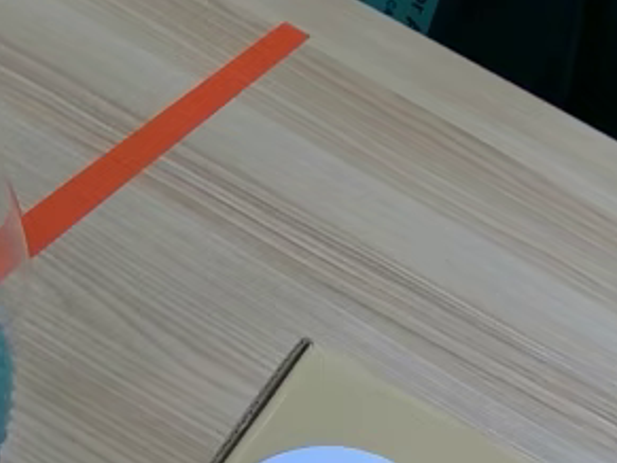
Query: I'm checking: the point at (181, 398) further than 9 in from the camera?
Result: yes
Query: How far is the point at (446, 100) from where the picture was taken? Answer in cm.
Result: 52.4 cm
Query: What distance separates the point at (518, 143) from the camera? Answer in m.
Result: 0.510 m
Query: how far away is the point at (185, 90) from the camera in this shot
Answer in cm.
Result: 48.0 cm
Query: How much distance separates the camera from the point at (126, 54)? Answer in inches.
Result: 19.3 in
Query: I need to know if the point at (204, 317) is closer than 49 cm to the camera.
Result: yes
